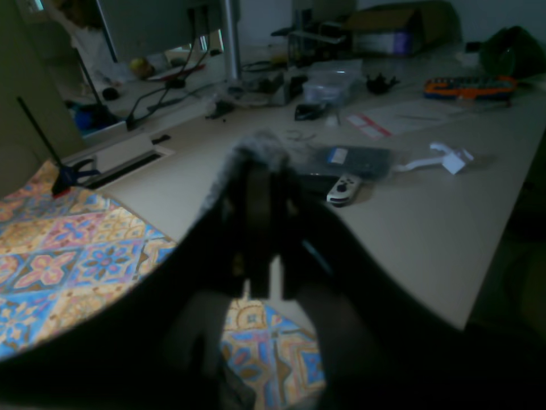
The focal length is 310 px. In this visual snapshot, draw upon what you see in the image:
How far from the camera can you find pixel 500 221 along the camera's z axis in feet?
1.423

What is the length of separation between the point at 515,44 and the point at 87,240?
1.189 m

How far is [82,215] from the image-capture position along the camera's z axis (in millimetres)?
555

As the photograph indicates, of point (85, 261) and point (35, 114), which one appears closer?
point (85, 261)

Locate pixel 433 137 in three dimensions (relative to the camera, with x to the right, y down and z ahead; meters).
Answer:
(0.342, -0.143, 0.667)

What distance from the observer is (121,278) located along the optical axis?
0.416m

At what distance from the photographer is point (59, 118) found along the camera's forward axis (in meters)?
0.659

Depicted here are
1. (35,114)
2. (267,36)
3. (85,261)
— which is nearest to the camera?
(85,261)

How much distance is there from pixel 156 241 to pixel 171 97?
859 mm

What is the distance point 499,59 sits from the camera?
91.1 centimetres

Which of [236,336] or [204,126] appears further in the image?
[204,126]

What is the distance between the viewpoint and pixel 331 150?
610mm

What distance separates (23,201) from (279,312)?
58.4cm

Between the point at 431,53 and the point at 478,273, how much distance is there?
1.167m

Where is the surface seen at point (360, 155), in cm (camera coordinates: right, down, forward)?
(16.2, -9.2, 57.9)

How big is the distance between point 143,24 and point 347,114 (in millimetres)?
607

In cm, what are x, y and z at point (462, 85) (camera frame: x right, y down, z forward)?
(49.1, -30.9, 81.2)

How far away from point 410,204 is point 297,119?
442mm

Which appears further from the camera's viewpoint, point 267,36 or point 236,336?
point 267,36

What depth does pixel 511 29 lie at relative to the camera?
0.903 m

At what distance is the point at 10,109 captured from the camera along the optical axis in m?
0.591

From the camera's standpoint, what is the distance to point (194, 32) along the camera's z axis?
39.91 inches

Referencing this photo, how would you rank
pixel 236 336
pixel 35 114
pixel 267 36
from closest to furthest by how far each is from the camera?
1. pixel 236 336
2. pixel 35 114
3. pixel 267 36
